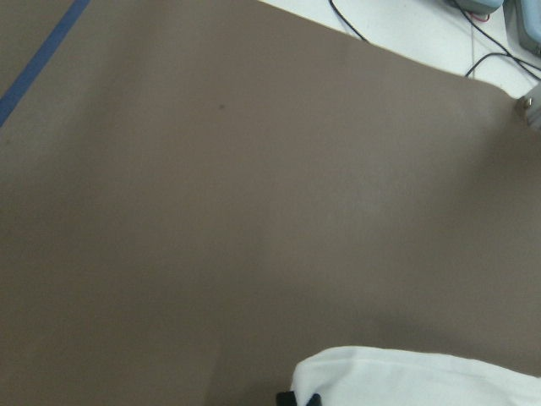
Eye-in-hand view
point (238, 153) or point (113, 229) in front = Point (113, 229).
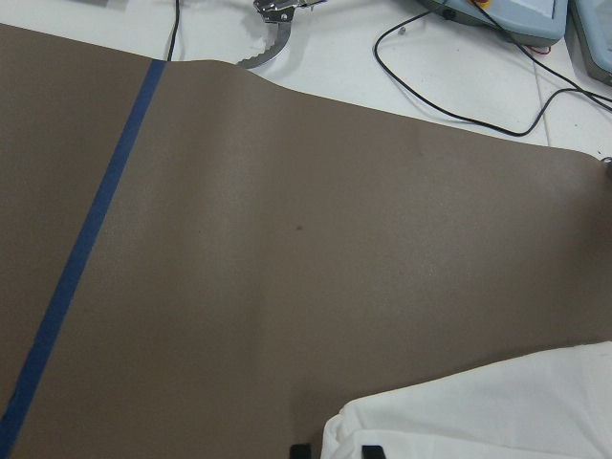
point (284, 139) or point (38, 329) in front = Point (38, 329).
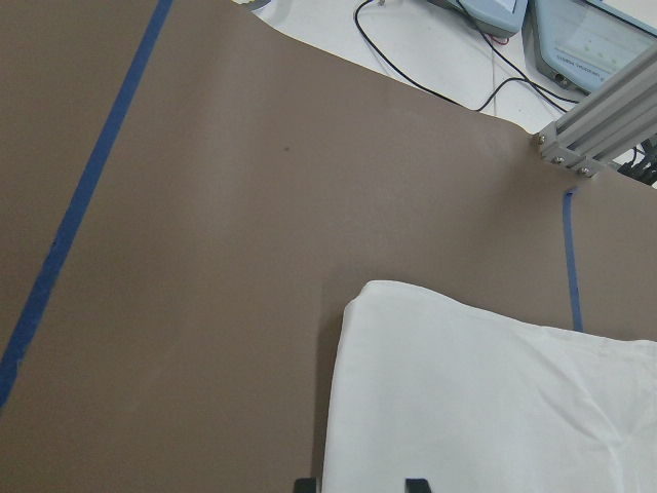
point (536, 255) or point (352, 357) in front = Point (352, 357).
